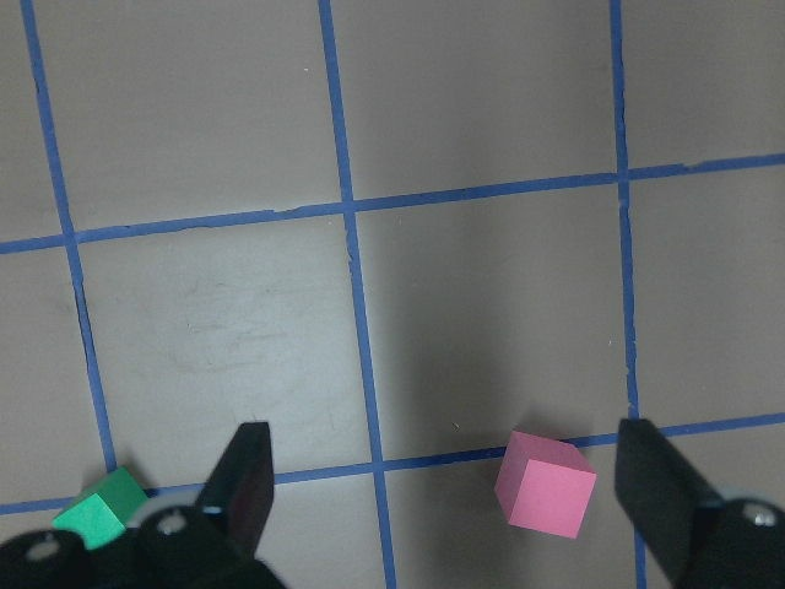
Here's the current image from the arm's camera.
### If the arm must approach the green cube at pixel (99, 514) from the side without crossing over the pink cube at pixel (546, 479) in the image, should it come from the right or left?
Left

### To stack the green cube at pixel (99, 514) on top of the pink cube at pixel (546, 479), which way across the picture must the green cube at pixel (99, 514) be moved, right or left?
Right

